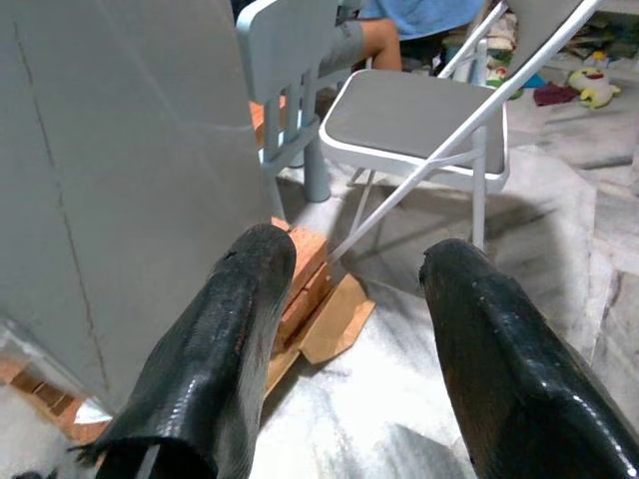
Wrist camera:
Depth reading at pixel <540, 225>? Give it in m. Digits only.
1.141
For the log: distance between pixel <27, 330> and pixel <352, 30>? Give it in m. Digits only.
1.050
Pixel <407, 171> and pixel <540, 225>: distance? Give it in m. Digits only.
0.610
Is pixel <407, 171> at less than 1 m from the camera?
yes
